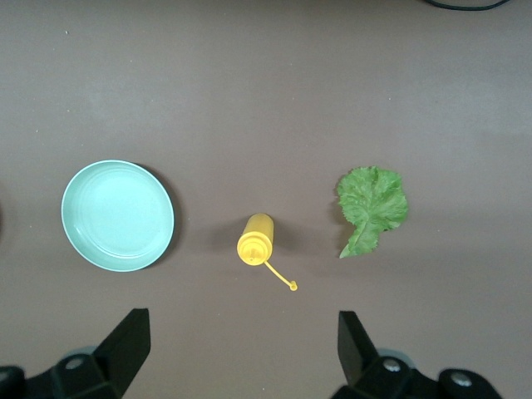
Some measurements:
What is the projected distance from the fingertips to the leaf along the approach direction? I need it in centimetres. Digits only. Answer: 38.6
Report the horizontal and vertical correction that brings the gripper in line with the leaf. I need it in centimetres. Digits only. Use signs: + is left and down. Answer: -19.6, -0.9
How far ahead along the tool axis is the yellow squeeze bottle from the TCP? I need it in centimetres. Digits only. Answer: 26.0
